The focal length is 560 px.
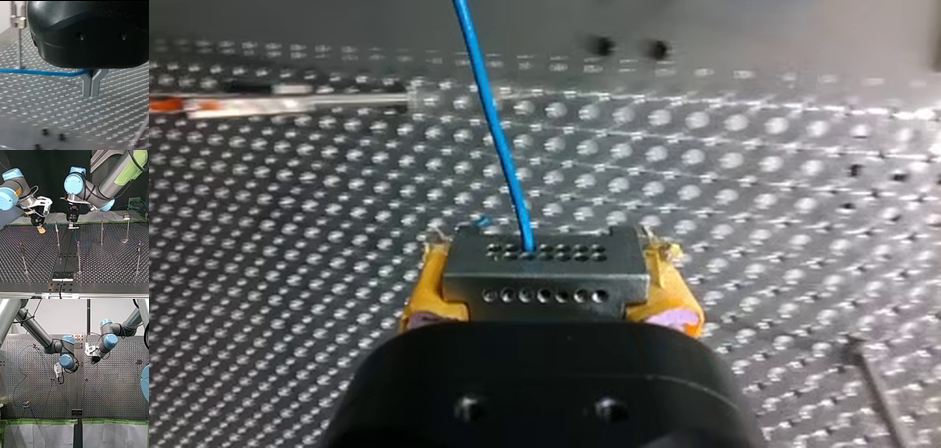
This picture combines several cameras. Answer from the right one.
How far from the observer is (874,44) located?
27.1 centimetres

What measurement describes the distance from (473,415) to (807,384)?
30.0 cm

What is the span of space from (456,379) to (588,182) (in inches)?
10.35

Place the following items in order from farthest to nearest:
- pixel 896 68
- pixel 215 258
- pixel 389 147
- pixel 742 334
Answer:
1. pixel 215 258
2. pixel 389 147
3. pixel 742 334
4. pixel 896 68

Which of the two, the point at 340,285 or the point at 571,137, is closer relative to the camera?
the point at 571,137

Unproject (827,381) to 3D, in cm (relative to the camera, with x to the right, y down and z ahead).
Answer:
(16.1, 8.6, 31.8)

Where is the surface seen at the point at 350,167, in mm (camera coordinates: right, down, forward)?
(-133, -44, 386)

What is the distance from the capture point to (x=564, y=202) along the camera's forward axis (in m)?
0.34

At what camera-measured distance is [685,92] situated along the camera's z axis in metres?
0.30

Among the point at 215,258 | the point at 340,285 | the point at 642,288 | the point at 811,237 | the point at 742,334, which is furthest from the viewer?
the point at 215,258

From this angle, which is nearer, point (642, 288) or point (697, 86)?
point (642, 288)

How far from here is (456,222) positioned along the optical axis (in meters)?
0.37

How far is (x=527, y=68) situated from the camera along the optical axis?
327 millimetres

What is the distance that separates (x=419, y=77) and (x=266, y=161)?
14.1cm

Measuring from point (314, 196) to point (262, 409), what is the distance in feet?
0.67

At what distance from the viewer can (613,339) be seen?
0.09 metres

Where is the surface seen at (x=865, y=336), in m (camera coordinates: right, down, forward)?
(0.176, 0.058, 0.306)

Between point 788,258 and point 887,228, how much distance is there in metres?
0.05

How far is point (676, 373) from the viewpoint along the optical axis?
0.08 metres

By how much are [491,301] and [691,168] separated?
0.725ft

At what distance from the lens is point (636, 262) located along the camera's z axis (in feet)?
0.39

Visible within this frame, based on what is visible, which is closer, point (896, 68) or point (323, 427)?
point (896, 68)

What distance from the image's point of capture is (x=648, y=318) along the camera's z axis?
0.377 feet
